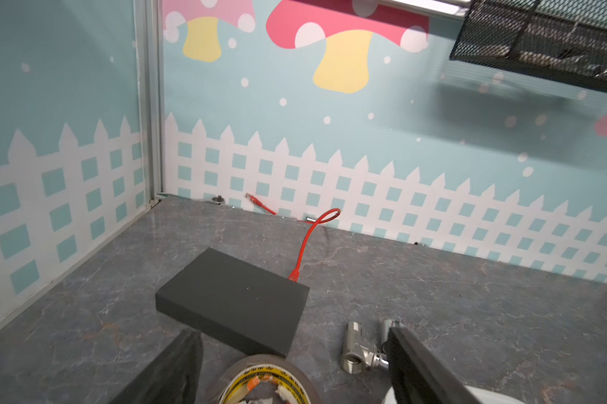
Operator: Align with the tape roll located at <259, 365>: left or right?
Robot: From the hand's current position, the tape roll located at <259, 365> is to the left.
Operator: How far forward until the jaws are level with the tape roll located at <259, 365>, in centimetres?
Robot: Projected onto the approach axis, the distance from the fingertips to the tape roll located at <259, 365> comes to 7.5 cm.
